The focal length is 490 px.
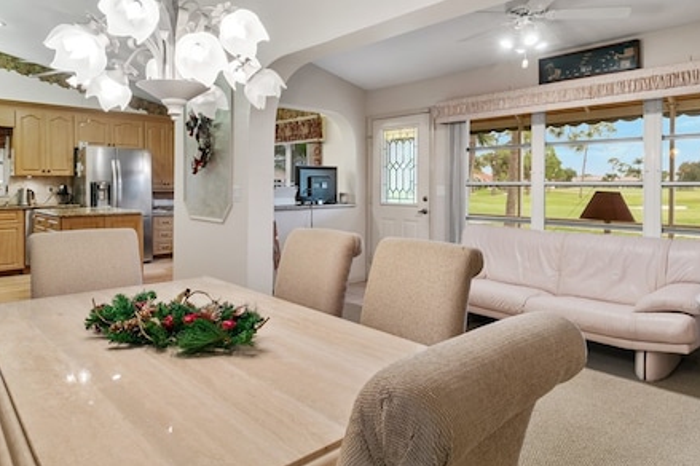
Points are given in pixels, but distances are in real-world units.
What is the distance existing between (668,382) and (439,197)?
2814 mm

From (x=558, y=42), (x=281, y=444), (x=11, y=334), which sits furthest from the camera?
(x=558, y=42)

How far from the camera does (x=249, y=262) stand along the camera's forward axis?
393cm

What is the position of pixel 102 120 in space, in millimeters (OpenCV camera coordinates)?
(-3591, -1644, 7001)

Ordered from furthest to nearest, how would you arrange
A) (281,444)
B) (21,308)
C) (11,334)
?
(21,308)
(11,334)
(281,444)

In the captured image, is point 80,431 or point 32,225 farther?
point 32,225

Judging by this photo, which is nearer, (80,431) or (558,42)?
(80,431)

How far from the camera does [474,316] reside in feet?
15.0

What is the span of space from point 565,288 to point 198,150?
11.0 ft

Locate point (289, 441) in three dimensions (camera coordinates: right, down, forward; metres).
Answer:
(-0.11, 0.38, 0.92)

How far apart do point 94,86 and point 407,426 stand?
1792mm

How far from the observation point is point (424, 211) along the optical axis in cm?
547

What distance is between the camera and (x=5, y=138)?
639cm

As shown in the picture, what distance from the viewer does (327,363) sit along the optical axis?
1.33 meters

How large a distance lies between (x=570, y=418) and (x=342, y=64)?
13.3ft

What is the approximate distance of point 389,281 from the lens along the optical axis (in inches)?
75.2

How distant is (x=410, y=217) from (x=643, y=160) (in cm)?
241

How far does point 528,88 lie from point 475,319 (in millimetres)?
2185

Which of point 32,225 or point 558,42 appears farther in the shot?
point 32,225

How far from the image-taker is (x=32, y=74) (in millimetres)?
6266

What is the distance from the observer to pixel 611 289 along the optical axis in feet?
12.2

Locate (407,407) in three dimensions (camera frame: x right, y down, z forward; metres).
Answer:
(0.06, 0.17, 0.49)

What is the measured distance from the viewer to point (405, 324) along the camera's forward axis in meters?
1.82
